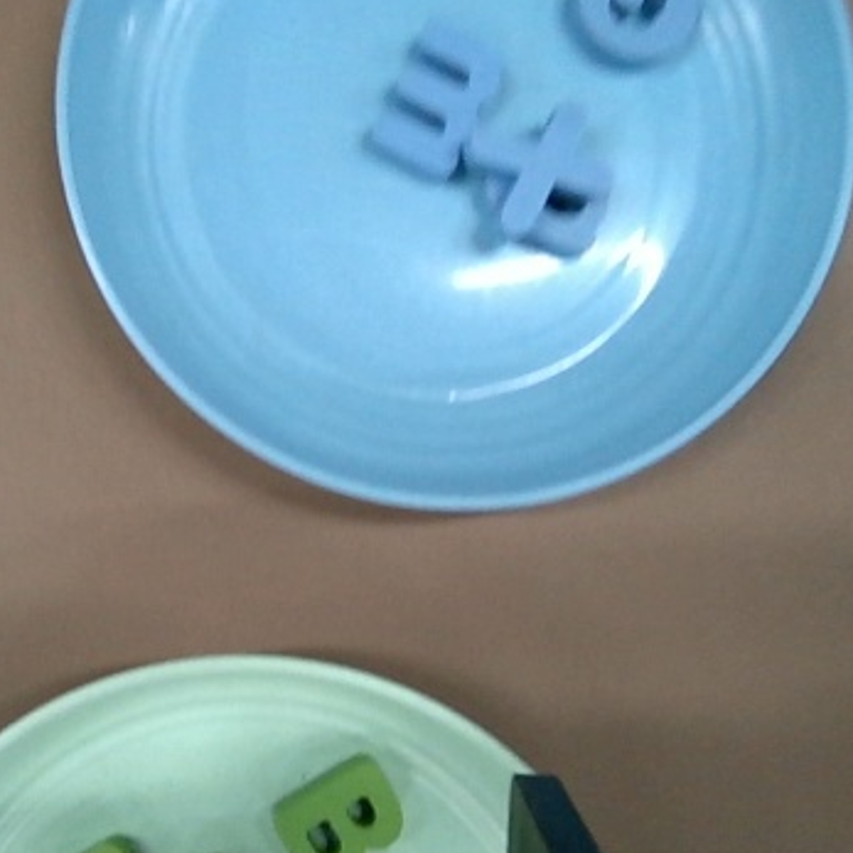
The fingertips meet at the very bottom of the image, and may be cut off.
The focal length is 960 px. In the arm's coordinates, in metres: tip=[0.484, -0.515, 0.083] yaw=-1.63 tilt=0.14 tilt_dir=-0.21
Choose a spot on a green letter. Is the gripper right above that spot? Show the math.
Green letter: at (345, 814)
Going straight down, the gripper lands at: (244, 717)
Offset right in the picture ≈ 0.024 m
Offset up in the picture ≈ -0.025 m
Picture right, in the arm's axes = (cos(yaw), sin(yaw)) = (cos(-1.63), sin(-1.63)) = (-0.059, -0.998)
Picture up, in the arm's axes = (-sin(yaw), cos(yaw)) = (0.998, -0.059)
Move = offset right * picture right + offset up * picture up = 0.024 * (-0.059, -0.998) + (-0.025) * (0.998, -0.059) = (-0.026, -0.022) m
Goal = tip + move = (0.484, -0.515) + (-0.026, -0.022) = (0.458, -0.537) m
Length of the move = sqrt((-0.026)^2 + (-0.022)^2) = 0.034 m
Lined up (within 0.02 m)? 0.034 >= 0.02, so no
